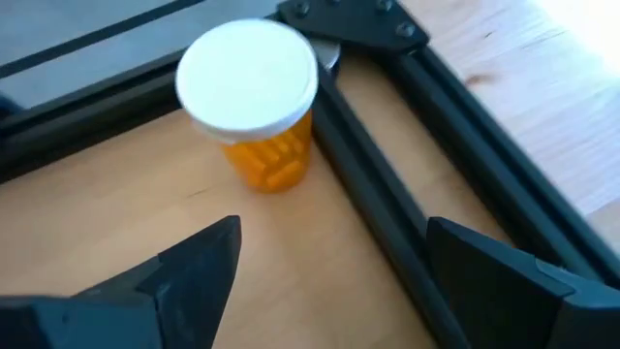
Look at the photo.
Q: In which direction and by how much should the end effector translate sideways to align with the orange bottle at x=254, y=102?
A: left: 1.1 inches
